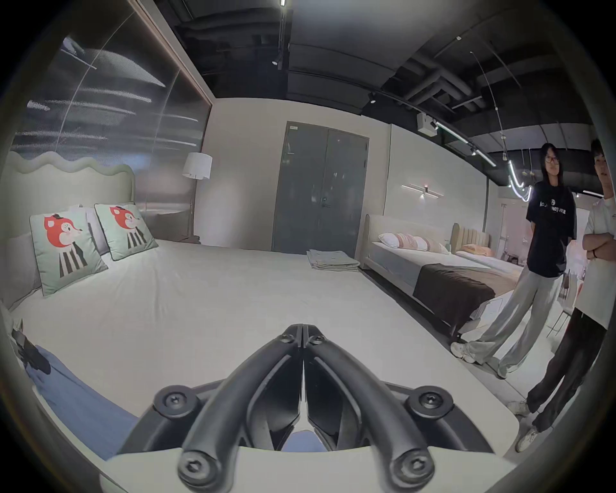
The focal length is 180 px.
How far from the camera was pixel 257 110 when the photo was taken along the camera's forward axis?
2412 mm

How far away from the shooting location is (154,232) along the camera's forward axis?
1.596 meters

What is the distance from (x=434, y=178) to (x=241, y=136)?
3780 millimetres

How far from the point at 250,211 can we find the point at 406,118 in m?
3.552

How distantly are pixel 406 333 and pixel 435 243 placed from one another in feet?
9.839

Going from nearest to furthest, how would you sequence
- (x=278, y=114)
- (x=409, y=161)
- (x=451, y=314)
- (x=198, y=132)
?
(x=451, y=314), (x=198, y=132), (x=278, y=114), (x=409, y=161)

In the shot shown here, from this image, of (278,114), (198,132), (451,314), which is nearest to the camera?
(451,314)

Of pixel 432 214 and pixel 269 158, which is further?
pixel 432 214

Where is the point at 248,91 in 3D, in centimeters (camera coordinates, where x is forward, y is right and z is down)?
(229.4, -104.3, -271.9)

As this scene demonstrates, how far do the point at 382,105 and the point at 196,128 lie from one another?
3.351m

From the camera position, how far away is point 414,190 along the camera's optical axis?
9.916ft

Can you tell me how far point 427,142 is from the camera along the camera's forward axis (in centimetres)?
286.6

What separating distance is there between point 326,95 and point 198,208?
2772 mm

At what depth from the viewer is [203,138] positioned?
2364 millimetres

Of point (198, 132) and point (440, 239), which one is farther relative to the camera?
point (440, 239)

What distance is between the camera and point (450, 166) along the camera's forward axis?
119.18 inches

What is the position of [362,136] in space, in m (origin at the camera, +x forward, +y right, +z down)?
(2.730, 0.958, -1.938)

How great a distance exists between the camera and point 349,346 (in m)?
0.435

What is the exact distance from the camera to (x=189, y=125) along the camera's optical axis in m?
1.855

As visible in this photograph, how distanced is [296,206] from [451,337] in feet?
8.626

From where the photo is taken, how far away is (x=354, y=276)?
1.013 metres

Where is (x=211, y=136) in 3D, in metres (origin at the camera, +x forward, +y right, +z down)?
(2.390, -1.609, -1.842)
